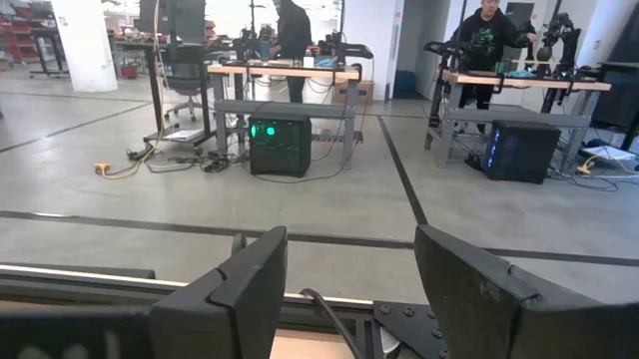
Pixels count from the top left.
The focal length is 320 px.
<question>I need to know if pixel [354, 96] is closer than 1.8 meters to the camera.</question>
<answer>no</answer>
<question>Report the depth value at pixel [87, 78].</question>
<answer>That's 5.17 meters.</answer>
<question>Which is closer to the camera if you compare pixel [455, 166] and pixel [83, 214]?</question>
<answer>Pretty sure it's pixel [83, 214].</answer>
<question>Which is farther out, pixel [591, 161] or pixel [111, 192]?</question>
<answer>It's pixel [591, 161].</answer>
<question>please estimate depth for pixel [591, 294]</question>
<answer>About 1.59 meters.</answer>
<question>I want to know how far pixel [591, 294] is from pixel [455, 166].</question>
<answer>Somewhere around 1.74 meters.</answer>
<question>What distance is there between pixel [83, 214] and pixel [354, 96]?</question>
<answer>approx 2.18 meters</answer>
